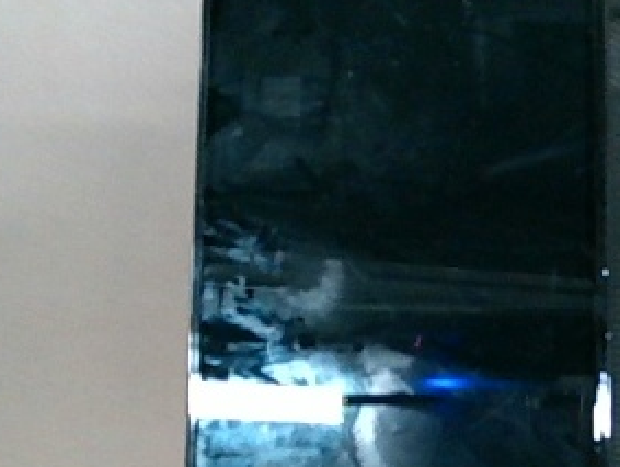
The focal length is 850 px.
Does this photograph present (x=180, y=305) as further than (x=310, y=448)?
Yes

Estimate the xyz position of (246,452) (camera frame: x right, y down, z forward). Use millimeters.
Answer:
(-10, 36, 143)

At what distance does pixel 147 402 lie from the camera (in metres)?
0.447

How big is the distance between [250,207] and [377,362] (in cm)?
3.4

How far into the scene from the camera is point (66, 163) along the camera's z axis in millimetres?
431

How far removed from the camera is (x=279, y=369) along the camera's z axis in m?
0.144

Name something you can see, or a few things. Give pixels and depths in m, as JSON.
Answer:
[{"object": "slab phone", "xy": [402, 279], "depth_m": 0.141}]

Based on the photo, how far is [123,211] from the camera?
1.411 feet

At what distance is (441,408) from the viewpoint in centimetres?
13.7

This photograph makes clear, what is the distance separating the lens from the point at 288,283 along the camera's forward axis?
14.5cm

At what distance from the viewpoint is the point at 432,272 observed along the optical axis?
0.140m

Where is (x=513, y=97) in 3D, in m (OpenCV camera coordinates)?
(0.034, -0.023, 0.140)

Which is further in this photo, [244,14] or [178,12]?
[178,12]

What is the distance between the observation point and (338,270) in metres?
0.143

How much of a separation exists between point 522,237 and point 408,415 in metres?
0.035

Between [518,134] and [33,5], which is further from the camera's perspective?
[33,5]

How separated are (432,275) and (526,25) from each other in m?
0.045

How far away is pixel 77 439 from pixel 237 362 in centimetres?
34.1
